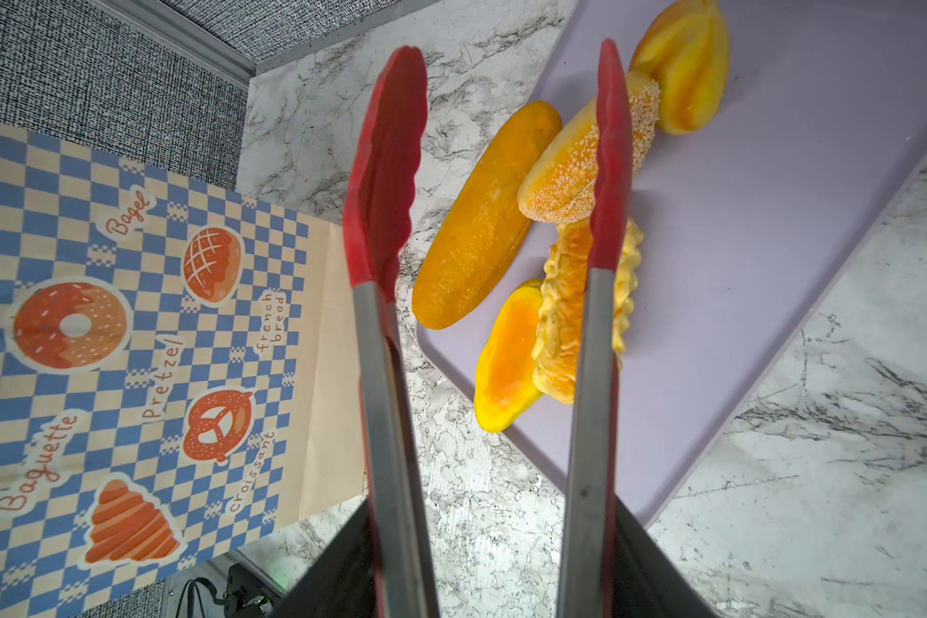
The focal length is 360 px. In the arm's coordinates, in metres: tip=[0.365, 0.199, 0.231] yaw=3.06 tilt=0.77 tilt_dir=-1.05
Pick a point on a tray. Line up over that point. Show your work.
Tray: at (760, 197)
Spot straight below the gripper: (489, 508)
Gap right in the image ~ 0.103 m
Gap up in the image ~ 0.142 m
Image right, in the arm's axes = (cos(yaw), sin(yaw)) = (cos(3.06), sin(3.06)) = (-0.997, 0.082)
Image up, in the arm's axes = (-sin(yaw), cos(yaw)) = (-0.082, -0.997)
Move = gap right * image right + gap up * image up = 0.103 * (-0.997, 0.082) + 0.142 * (-0.082, -0.997) = (-0.114, -0.133) m
Target = tip + move = (0.365, 0.199) + (-0.114, -0.133) = (0.251, 0.066) m
Length of the move = sqrt((-0.114)**2 + (-0.133)**2) = 0.175 m
Lined up before the move (within 0.02 m)? 0.175 >= 0.02, so no
